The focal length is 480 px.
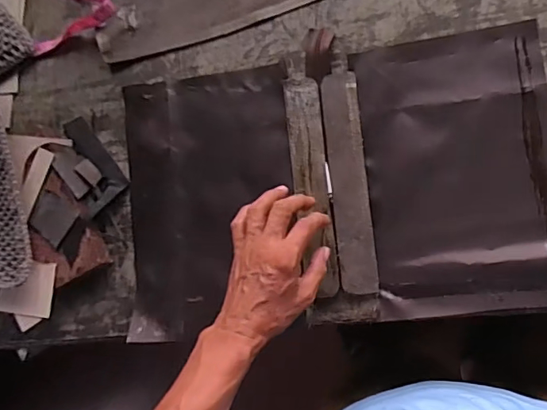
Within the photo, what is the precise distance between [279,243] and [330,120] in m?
0.16

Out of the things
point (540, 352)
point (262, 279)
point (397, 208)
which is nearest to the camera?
point (262, 279)

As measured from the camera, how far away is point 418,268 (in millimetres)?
489

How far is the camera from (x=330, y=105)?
0.53m

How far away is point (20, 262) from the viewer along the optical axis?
61.3 centimetres

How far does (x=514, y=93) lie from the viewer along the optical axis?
467 mm

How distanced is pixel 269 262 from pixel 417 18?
310mm

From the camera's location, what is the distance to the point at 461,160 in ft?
1.57

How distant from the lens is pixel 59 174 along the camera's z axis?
0.62 m

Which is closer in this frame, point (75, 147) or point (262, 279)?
point (262, 279)

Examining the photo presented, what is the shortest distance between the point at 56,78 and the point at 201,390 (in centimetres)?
45.2

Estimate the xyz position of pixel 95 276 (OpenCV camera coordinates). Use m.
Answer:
(-0.200, 0.084, 0.611)

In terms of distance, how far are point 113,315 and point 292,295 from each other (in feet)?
0.87

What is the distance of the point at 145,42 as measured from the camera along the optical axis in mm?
617

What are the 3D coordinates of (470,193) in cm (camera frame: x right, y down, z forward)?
(20.7, -1.2, 47.6)

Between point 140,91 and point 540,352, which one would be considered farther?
point 540,352

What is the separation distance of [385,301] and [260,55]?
313 millimetres

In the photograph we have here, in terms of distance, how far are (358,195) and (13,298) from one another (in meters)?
0.42

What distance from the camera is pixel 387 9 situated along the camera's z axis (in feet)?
1.72

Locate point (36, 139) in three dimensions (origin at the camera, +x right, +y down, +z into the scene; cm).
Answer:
(-26.7, -7.6, 62.9)

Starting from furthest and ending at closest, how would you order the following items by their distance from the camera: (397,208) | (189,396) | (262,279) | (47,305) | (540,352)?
1. (540,352)
2. (47,305)
3. (397,208)
4. (262,279)
5. (189,396)

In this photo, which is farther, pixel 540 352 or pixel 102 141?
pixel 540 352

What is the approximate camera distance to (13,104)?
67.7cm
